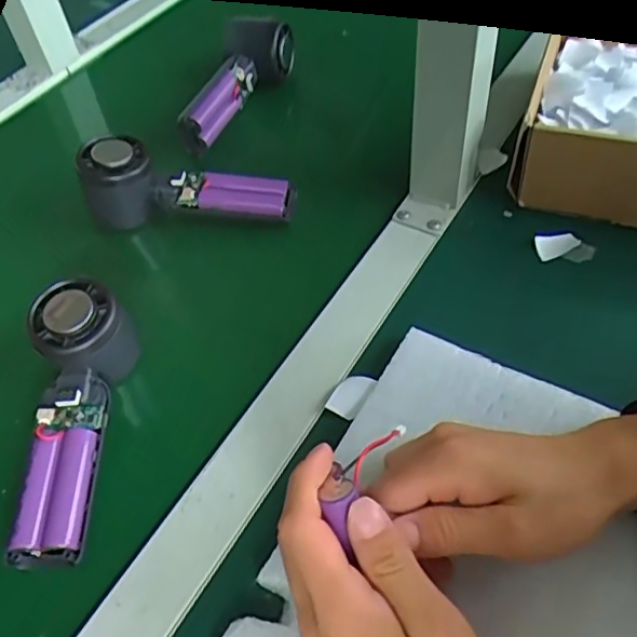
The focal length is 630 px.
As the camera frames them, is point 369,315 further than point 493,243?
Yes

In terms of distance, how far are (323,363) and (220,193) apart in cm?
21.3

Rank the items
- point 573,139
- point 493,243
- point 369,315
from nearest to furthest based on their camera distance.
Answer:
point 573,139 < point 493,243 < point 369,315

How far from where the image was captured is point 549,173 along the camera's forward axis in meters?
0.482

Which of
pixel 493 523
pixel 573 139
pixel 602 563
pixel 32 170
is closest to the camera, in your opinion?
pixel 493 523

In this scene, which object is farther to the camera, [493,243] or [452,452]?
[493,243]

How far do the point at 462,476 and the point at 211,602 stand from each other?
14.7 cm

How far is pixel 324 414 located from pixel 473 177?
23.8 cm

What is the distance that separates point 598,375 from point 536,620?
0.265 metres

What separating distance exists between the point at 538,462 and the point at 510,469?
17 mm

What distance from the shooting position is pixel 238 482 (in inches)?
14.23

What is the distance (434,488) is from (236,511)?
12.5 cm

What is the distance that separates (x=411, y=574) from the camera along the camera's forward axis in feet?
0.810

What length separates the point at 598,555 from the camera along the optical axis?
0.991 feet

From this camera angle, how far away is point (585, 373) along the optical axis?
512 mm

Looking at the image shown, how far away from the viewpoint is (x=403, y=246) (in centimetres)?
49.4

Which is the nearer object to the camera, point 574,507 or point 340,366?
point 574,507

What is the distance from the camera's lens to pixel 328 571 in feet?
0.791

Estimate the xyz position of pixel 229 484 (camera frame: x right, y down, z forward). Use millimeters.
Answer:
(-51, 94, 361)

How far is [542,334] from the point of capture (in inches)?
19.80

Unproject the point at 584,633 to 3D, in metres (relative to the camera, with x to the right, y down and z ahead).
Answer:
(0.122, 0.144, 0.291)

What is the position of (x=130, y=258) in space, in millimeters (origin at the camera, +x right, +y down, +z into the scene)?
(-160, -51, 538)

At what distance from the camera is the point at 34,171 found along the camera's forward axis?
2.259 ft
